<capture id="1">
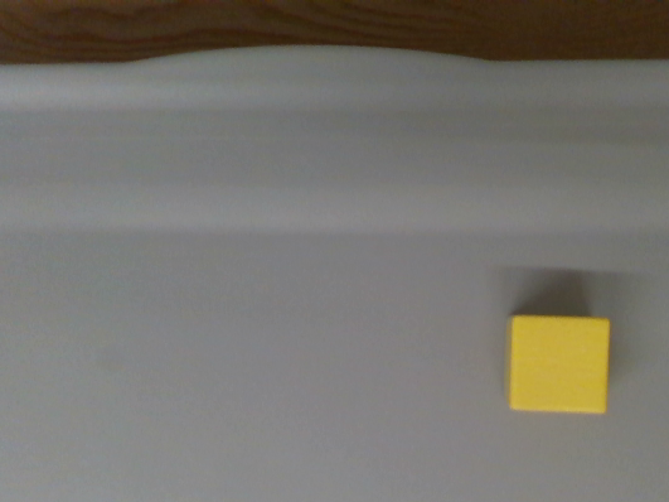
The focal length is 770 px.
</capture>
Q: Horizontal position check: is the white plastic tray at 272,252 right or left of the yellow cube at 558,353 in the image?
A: left
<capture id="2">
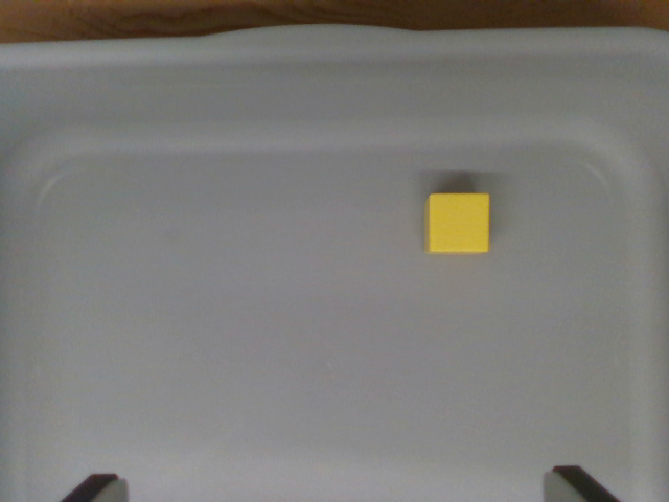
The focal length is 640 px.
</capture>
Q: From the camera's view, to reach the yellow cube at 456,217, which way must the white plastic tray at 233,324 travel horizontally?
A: right
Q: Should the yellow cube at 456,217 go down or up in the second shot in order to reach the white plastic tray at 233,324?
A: down
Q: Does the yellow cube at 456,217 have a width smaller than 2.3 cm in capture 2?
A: no
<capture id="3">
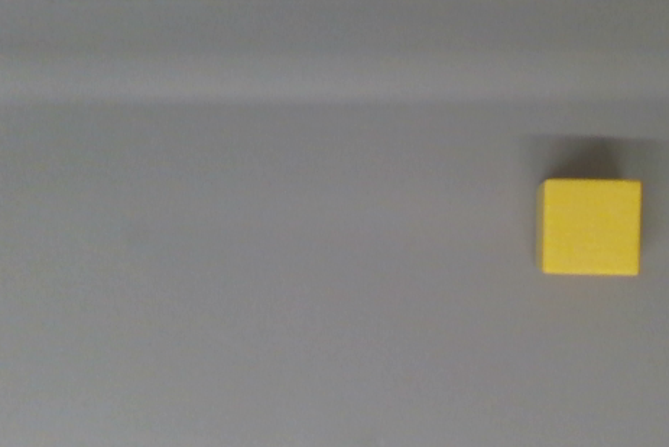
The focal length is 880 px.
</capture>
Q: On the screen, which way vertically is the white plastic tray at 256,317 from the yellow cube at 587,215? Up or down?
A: down
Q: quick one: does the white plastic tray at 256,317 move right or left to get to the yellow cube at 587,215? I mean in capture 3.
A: right
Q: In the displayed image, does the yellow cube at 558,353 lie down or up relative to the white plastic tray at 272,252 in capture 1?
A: down
